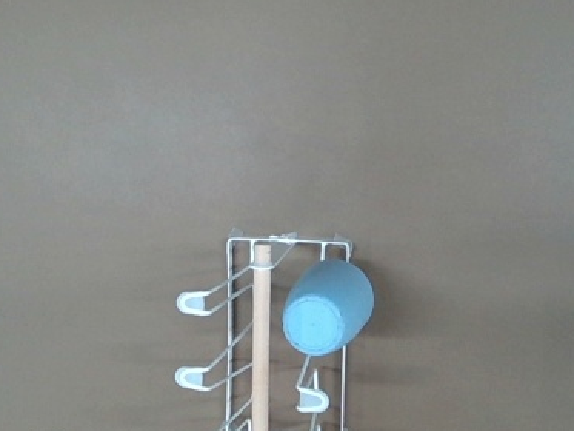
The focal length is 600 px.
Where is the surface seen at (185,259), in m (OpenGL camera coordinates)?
(-0.114, -0.050, -0.669)

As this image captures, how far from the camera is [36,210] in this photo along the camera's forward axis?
689mm

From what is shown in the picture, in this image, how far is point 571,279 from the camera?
2.014ft

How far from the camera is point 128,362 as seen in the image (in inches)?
27.06

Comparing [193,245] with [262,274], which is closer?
[262,274]

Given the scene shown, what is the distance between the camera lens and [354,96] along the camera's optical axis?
2.072 feet

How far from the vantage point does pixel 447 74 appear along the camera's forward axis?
24.31 inches

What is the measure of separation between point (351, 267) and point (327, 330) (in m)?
0.091

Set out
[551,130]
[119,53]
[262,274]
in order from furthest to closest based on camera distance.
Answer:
[119,53] → [551,130] → [262,274]

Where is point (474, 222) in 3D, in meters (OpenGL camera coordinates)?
(0.195, -0.008, -0.623)

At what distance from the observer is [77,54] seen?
670 millimetres

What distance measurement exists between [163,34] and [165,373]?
380 mm

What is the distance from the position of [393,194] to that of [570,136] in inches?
7.25

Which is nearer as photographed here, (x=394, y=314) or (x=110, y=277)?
(x=394, y=314)

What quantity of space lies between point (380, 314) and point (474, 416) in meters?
0.150

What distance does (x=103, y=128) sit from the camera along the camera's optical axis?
0.671 metres

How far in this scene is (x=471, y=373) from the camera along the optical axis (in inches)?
24.96

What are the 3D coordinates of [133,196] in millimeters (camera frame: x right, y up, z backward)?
(-174, 21, -672)

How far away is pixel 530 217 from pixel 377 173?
0.162m

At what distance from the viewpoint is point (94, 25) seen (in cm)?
66.5

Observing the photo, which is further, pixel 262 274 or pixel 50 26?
pixel 50 26

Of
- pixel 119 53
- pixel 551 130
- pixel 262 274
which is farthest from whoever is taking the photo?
pixel 119 53

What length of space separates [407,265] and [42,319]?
0.429 m
